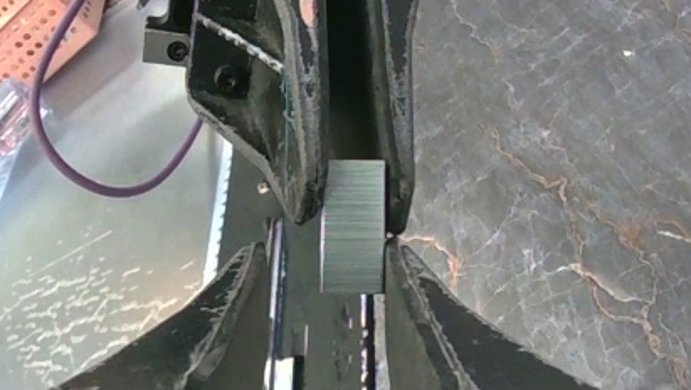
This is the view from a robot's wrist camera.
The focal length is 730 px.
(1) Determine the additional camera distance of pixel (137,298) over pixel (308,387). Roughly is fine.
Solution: 132 millimetres
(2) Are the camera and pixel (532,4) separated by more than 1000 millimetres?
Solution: No
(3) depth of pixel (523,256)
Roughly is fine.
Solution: 349 millimetres
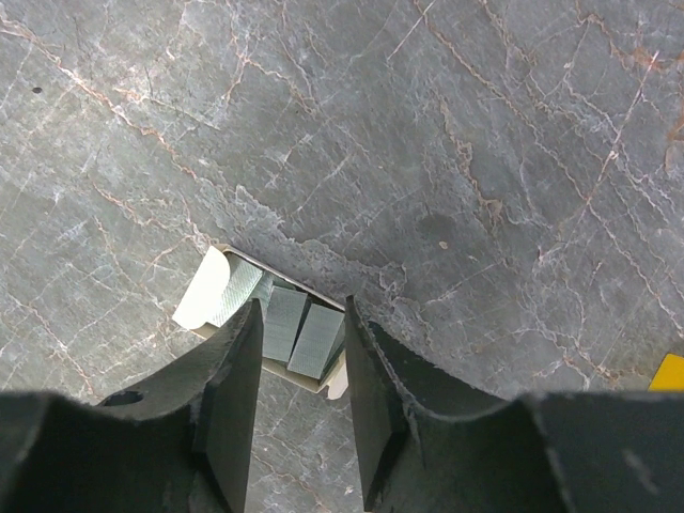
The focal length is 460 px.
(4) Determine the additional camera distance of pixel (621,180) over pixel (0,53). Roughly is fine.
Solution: 35 millimetres
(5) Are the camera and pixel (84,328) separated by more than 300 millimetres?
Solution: No
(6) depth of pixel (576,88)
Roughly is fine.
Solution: 166 millimetres
